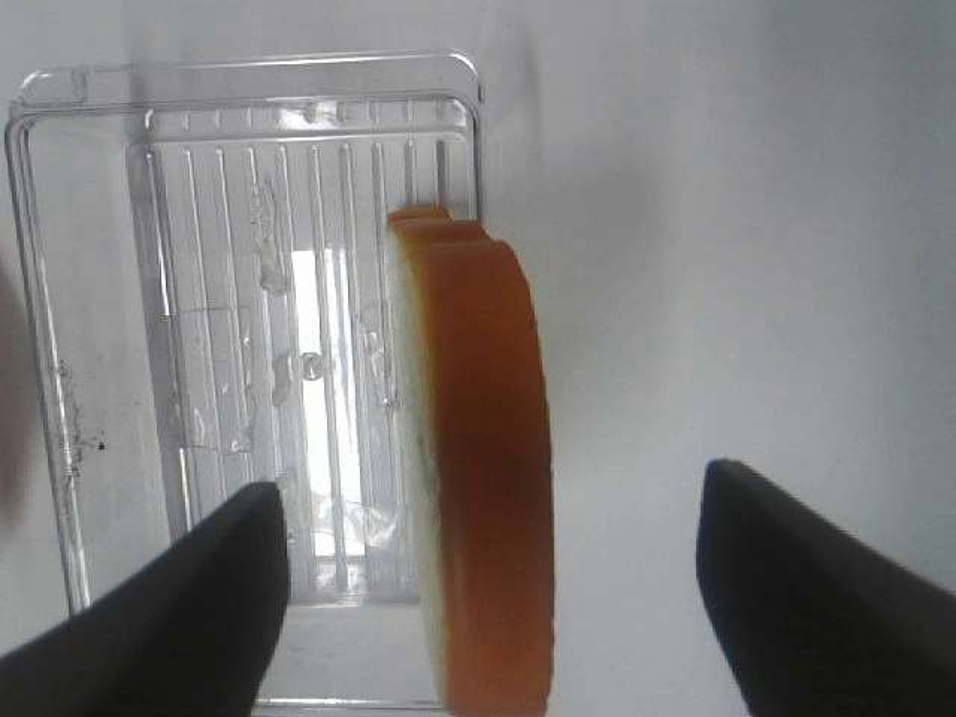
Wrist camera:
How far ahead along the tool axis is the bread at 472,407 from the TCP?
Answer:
Something like 0.7cm.
